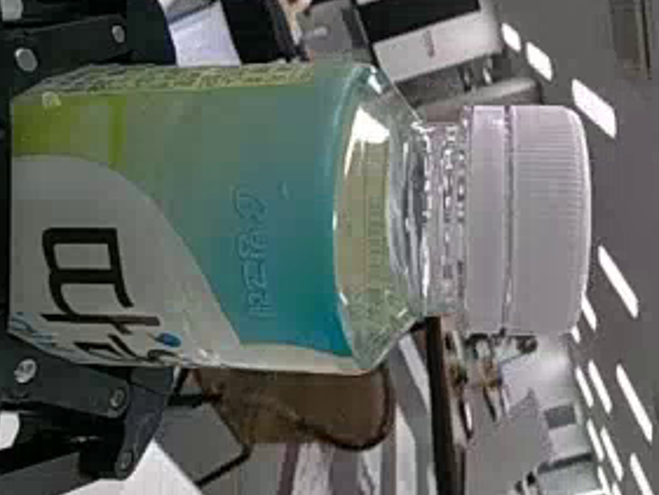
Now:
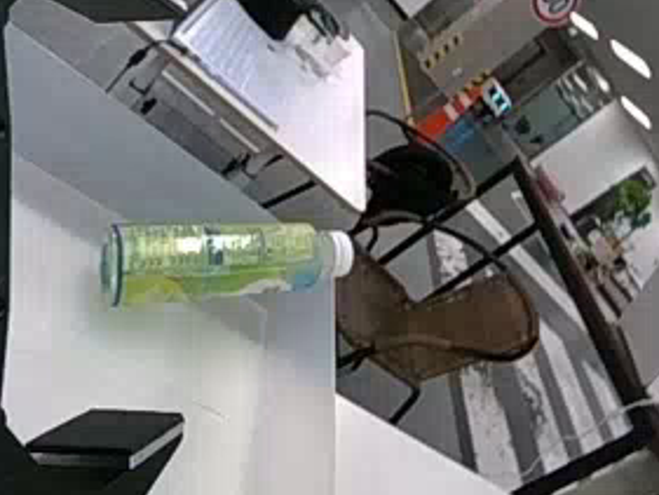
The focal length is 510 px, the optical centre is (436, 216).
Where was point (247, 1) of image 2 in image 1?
[236, 29]
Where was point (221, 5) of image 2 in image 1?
[212, 20]
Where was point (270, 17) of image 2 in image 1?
[251, 51]
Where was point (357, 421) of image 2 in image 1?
[166, 481]
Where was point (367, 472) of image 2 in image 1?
out of view
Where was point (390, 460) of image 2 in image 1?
out of view
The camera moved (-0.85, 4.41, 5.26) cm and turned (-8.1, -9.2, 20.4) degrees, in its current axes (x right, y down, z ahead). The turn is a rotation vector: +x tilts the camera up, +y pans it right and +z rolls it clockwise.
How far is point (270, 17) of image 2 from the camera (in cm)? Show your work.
Match in image 1: (251, 51)
Lens distortion: small
Without the rotation = (251, 51) rotated by (8.1, 9.2, -20.4) degrees = (274, 42)
Parallax in y = 42 - 17 = 25 px
Pixels from centre = 42 - 216 = -174 px
Depth = (focal length * move down - pixels from centre * move ahead) / parallax = (510 * 4.41 - (-174) * 5.26) / 25 = (2249.1 - (-915.24)) / 25 = 3164.34 / 25 = 126.6 cm
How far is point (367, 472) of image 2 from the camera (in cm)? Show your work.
Match in image 1: out of view, so can't triangulate
Depth: about 46.7 cm
